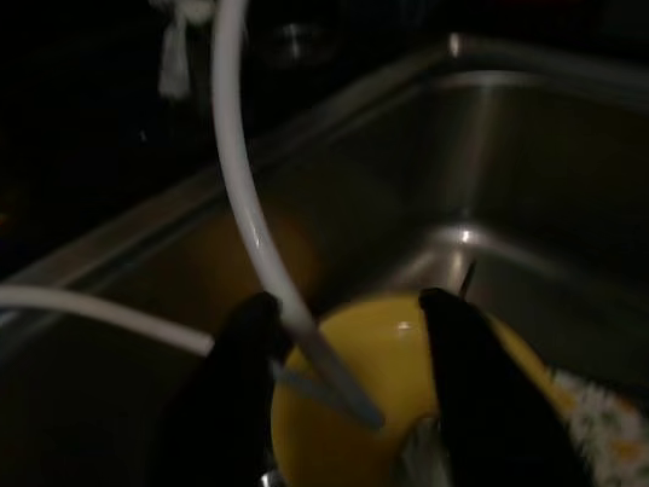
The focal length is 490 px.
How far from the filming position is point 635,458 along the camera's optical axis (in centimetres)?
34.2

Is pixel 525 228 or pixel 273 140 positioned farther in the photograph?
pixel 525 228

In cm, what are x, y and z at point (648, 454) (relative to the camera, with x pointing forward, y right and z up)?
(34.4, 22.5, -14.7)

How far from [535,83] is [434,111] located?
84 mm

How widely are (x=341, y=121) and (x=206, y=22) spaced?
0.122 meters

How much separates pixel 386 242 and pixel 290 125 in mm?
167

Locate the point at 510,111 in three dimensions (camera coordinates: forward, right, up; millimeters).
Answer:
(425, 161, 114)

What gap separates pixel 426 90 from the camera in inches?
16.20

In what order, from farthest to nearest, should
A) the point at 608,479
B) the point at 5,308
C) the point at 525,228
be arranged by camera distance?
the point at 525,228, the point at 608,479, the point at 5,308

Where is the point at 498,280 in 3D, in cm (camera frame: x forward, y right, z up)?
(47.7, 16.8, -3.6)

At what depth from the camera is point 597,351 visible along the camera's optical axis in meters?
0.418

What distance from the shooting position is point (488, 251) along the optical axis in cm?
49.3

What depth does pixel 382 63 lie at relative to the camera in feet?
1.310

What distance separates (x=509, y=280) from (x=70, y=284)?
38.2cm

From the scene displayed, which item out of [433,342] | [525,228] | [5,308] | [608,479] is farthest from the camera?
[525,228]

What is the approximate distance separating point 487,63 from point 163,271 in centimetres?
33.0

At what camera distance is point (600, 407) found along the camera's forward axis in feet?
1.216

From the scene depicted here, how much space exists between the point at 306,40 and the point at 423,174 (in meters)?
0.159

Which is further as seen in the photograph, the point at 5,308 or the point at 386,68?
the point at 386,68

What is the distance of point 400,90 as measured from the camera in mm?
399

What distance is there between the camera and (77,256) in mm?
257

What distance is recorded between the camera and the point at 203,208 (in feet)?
0.977

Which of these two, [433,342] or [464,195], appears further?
[464,195]
